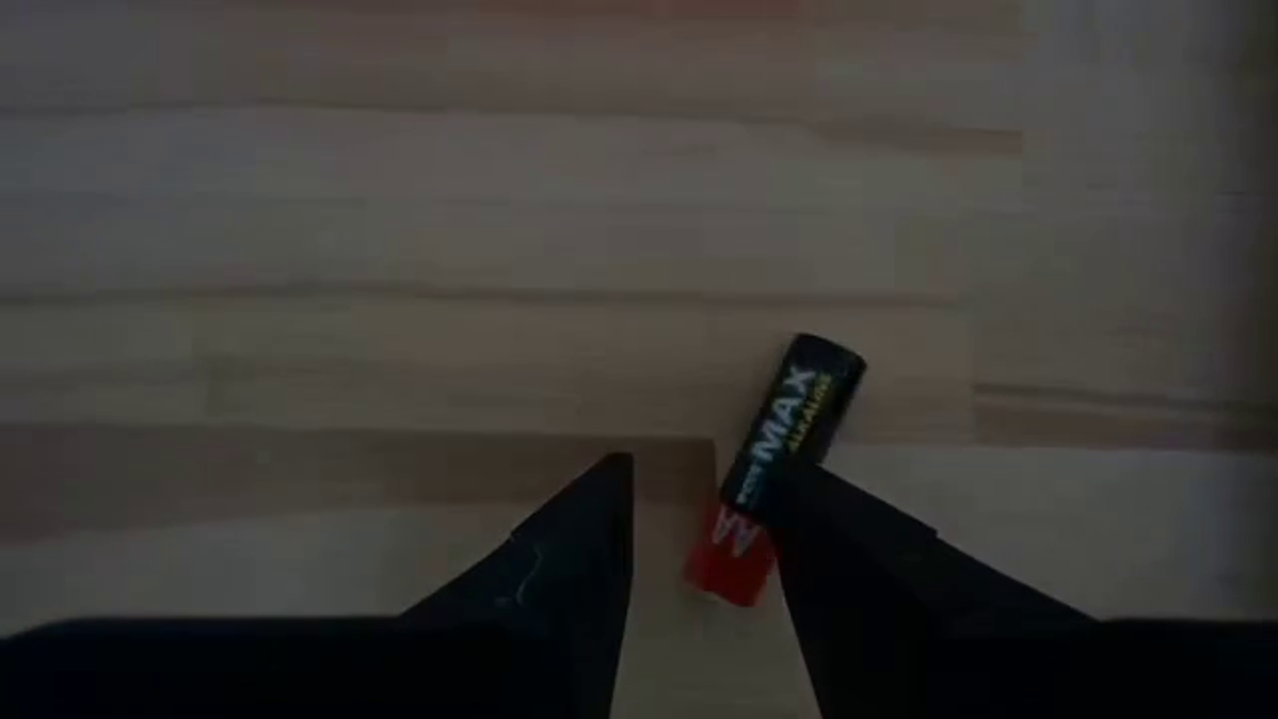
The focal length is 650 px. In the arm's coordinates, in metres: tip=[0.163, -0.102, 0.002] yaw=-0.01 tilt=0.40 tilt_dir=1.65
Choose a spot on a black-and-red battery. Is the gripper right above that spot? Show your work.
Black-and-red battery: pixel (797, 444)
Spot straight below the gripper: (702, 462)
Error right in the picture ≈ 0.016 m
Error up in the picture ≈ 0.005 m
Picture right, in the arm's axes = (cos(yaw), sin(yaw)) = (cos(-0.01), sin(-0.01)) = (1.000, -0.010)
Picture up, in the arm's axes = (-sin(yaw), cos(yaw)) = (0.010, 1.000)
Move = error right × picture right + error up × picture up = 0.016 × (1.000, -0.010) + 0.005 × (0.010, 1.000) = (0.016, 0.005) m
New position = tip + move = (0.163, -0.102) + (0.016, 0.005) = (0.179, -0.097) m
Length of the move = √(0.016² + 0.005²) = 0.017 m
Lined up (within 0.02 m)? 0.017 < 0.02, so yes
